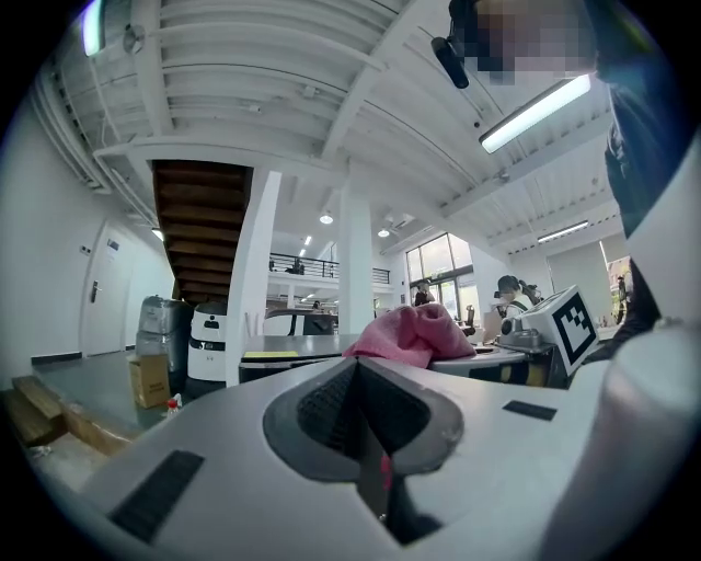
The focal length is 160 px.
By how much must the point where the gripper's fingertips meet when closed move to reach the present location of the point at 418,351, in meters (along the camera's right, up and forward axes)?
(0.056, -0.020, 0.037)

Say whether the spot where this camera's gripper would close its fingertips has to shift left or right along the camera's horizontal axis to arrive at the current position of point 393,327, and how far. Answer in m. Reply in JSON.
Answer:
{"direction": "right", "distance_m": 0.033}

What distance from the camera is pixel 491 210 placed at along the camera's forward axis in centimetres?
223.3

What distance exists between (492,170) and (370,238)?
6.038 feet

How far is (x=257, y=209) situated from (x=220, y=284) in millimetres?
1849

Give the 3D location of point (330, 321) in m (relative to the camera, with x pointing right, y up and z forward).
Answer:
(-0.225, -0.443, 1.551)

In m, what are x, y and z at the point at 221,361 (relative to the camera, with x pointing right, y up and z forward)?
(-1.390, -0.903, 1.356)

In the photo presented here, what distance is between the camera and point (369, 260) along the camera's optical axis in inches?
54.46

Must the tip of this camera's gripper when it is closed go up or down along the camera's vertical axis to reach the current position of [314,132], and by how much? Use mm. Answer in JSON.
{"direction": "up", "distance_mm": 1428}

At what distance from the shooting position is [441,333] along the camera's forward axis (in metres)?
0.14

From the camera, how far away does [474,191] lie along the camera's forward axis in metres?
1.80

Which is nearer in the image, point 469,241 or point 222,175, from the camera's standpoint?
point 222,175

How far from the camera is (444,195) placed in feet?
6.80

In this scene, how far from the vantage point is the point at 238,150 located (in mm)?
1093

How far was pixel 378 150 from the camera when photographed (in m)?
1.48

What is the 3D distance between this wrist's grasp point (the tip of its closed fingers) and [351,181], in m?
1.72

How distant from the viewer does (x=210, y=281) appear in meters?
2.15

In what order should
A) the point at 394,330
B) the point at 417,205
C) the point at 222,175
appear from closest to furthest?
the point at 394,330
the point at 222,175
the point at 417,205

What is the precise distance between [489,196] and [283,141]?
8.141ft

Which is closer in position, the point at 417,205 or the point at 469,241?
the point at 417,205

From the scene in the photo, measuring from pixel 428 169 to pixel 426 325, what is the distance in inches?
85.01

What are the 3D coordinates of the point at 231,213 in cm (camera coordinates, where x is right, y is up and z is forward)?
(-153.2, 78.8, 173.0)

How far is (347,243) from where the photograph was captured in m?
1.37

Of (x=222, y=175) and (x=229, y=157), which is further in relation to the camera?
(x=222, y=175)

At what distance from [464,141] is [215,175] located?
2676mm

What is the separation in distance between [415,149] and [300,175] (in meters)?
1.23

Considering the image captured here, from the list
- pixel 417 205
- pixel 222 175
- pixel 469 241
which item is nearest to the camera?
pixel 222 175
